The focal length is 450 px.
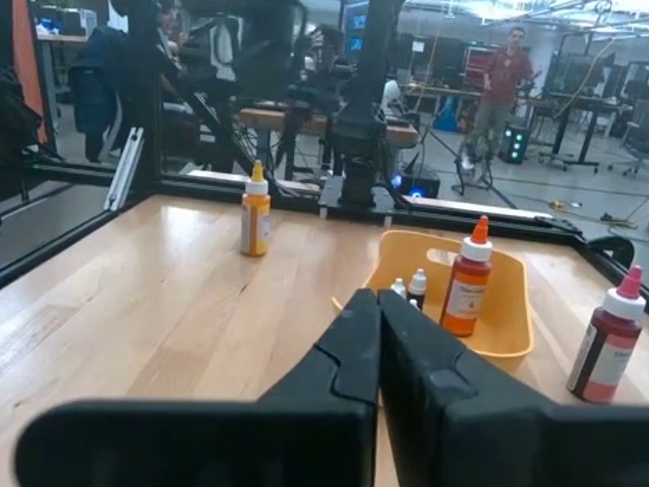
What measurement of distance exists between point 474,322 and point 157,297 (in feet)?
1.048

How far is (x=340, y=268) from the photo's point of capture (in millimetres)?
571

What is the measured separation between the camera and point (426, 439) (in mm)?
66

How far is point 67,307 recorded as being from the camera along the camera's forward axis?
424mm

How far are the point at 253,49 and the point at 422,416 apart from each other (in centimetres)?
49.0

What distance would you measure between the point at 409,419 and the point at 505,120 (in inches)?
166.97

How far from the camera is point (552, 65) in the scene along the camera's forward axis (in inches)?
151.75

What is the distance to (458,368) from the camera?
2.70 inches

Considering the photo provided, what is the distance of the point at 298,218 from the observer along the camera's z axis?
731mm

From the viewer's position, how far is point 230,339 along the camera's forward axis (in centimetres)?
40.7

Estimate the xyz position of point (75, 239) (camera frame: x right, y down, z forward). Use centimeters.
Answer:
(-31.6, -0.5, 57.0)

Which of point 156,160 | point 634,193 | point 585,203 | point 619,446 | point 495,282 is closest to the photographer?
point 619,446

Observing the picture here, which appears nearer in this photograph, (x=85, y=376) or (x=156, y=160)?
(x=85, y=376)

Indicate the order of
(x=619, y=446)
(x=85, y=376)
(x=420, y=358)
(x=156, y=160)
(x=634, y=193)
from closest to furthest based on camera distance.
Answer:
(x=619, y=446) < (x=420, y=358) < (x=85, y=376) < (x=156, y=160) < (x=634, y=193)

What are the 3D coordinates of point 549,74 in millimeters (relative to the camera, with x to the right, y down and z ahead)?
(1948, -1463, 3873)

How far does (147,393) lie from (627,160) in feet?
15.234

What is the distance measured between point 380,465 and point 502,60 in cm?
407.3

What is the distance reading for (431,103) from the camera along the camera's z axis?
3.763 metres

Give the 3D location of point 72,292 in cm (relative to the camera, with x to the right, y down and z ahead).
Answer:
(-25.3, 4.9, 45.2)

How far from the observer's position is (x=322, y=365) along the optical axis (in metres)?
0.070

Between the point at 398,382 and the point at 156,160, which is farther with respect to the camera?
the point at 156,160

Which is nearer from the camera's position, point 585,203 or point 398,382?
point 398,382

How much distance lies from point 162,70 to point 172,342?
469mm
